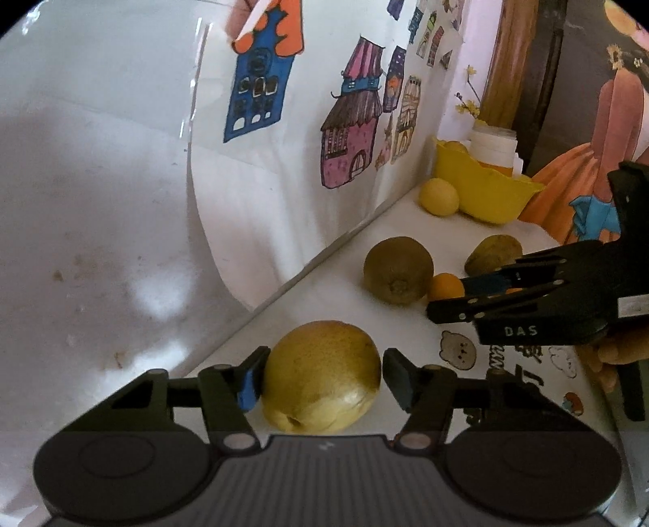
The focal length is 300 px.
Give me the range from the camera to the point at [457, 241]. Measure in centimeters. The point at [457, 241] sits about 37 centimeters away.
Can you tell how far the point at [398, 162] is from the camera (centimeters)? Roughly 33 centimeters.
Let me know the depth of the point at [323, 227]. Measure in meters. Somewhere near 0.21 meters.
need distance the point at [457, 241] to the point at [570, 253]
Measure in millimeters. Straight line: 199 millimeters.
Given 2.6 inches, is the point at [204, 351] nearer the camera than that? no
